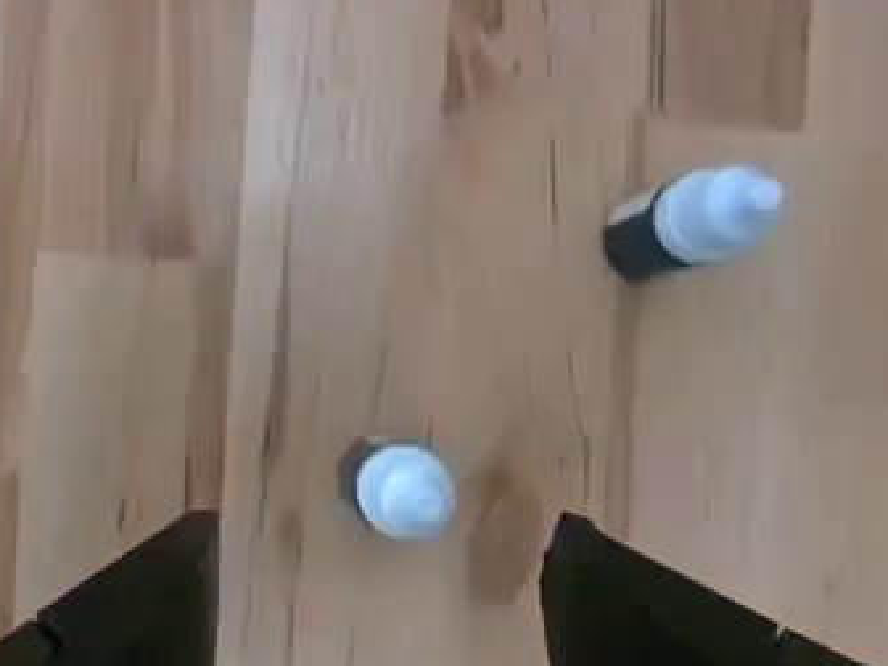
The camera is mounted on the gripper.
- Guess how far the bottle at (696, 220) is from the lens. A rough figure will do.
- approx. 17 cm
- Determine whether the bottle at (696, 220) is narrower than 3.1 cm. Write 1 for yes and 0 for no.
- 1
